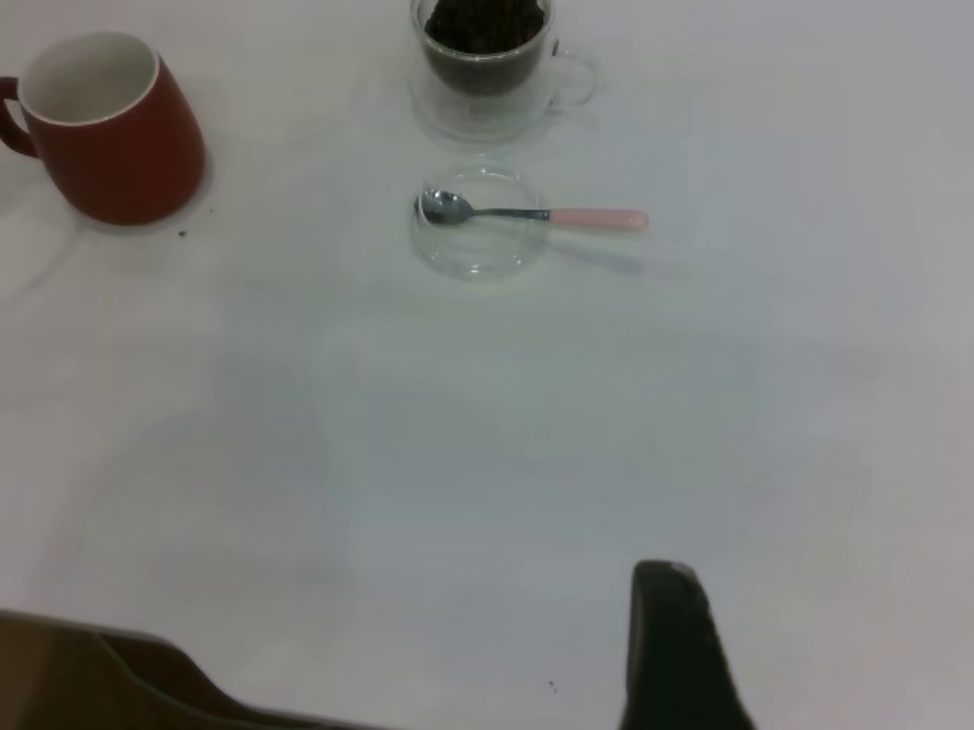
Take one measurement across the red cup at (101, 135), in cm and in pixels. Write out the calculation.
Actual size ≈ 8.6 cm
Edge pixels: (48, 169), (177, 88)
Size in pixels = √((177 − 48)² + (169 − 88)²) = 152 px
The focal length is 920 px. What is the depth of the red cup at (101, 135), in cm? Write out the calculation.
Distance from the camera = focal length × actual size / size in pixels = 920 × 8.6 / 152 = 52.1 cm
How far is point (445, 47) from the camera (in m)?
0.550
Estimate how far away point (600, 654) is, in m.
0.449
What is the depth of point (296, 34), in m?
0.646
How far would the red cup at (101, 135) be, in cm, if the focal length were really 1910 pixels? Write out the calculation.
Distance from the camera = focal length × actual size / size in pixels = 1910 × 8.6 / 152 = 108.1 cm
